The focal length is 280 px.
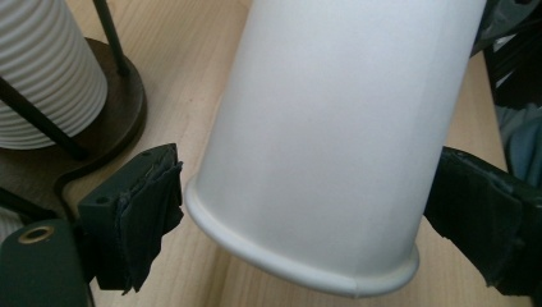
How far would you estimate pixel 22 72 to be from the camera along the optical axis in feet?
0.390

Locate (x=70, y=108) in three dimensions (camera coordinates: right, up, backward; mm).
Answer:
(-109, 25, -150)

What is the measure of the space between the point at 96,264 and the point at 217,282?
0.345 feet

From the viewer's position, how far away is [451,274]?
179 millimetres

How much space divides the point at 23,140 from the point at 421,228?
247 mm

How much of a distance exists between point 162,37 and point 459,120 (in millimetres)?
260

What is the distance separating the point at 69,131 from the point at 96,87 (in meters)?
0.030

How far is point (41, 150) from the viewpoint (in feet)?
0.517

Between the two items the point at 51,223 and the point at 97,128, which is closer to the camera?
the point at 51,223

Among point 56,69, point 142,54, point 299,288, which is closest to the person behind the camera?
point 56,69

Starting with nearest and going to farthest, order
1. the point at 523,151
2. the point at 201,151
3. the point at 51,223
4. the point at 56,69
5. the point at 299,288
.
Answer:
the point at 51,223, the point at 56,69, the point at 299,288, the point at 201,151, the point at 523,151

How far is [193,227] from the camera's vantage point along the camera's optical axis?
0.165m

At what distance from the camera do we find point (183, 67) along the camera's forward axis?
0.703 ft

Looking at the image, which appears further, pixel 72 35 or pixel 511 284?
pixel 72 35

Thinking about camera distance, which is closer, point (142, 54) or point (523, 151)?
point (142, 54)

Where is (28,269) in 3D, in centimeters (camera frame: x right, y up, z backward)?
(-4.3, -2.0, -4.9)

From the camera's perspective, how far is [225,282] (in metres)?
0.155

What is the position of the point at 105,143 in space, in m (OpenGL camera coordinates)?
(-0.100, 0.006, -0.167)

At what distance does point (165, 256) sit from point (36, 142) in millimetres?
95

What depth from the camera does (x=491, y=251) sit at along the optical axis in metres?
0.066

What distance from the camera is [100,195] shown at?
63 millimetres

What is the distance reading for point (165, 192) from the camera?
0.079 metres

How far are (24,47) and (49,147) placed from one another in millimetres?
65
